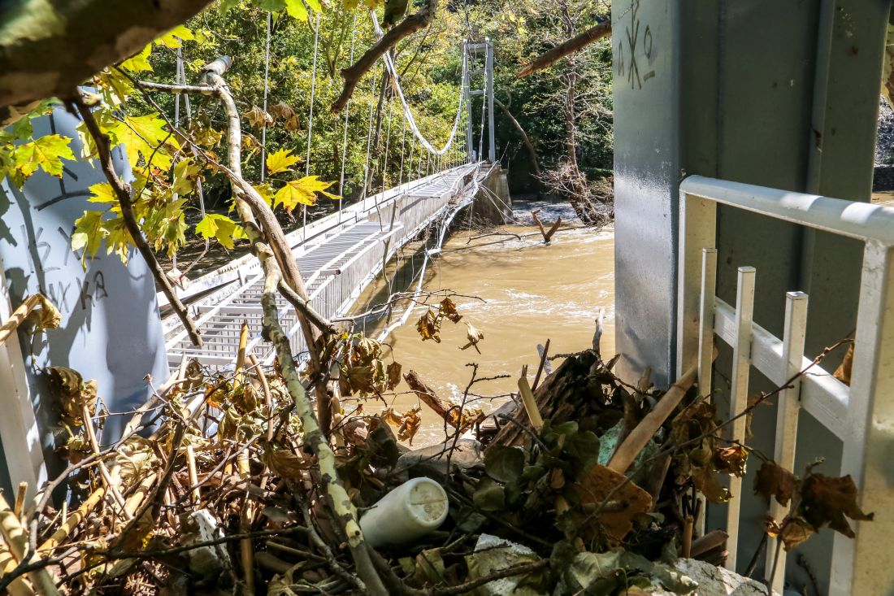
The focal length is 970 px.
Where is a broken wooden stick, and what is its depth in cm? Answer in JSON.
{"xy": [530, 402], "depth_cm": 228.6}
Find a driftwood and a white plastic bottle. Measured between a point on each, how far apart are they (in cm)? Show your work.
Driftwood: at (560, 400), depth ≈ 250.4 cm
White plastic bottle: at (405, 513), depth ≈ 207.3 cm
Difference across the image ≈ 42.8 cm
Depth difference = 250.4 - 207.3 = 43.1 cm
Distance = sqrt(difference across the image^2 + depth difference^2) = sqrt(42.8^2 + 43.1^2) = 60.7 cm
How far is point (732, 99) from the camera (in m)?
2.33
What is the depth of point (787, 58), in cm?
231.6
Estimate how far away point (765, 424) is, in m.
2.45
